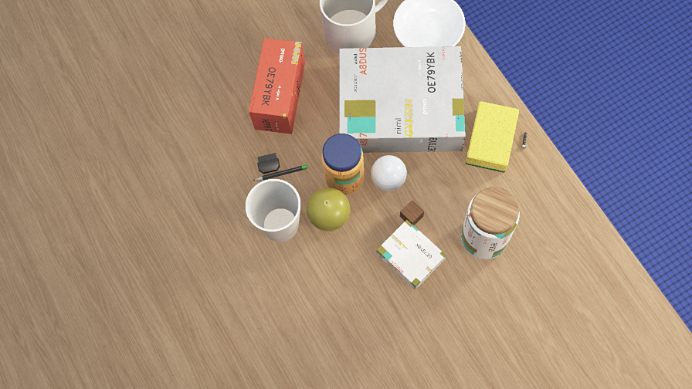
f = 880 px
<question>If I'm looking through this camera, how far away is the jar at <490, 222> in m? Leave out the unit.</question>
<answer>1.24</answer>
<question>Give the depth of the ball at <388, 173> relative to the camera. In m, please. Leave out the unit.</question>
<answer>1.37</answer>
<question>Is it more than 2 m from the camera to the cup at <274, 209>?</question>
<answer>No</answer>
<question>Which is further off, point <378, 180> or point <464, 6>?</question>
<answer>point <464, 6></answer>
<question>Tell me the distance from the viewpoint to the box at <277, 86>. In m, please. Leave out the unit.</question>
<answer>1.40</answer>
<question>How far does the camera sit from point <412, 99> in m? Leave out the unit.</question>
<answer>1.40</answer>
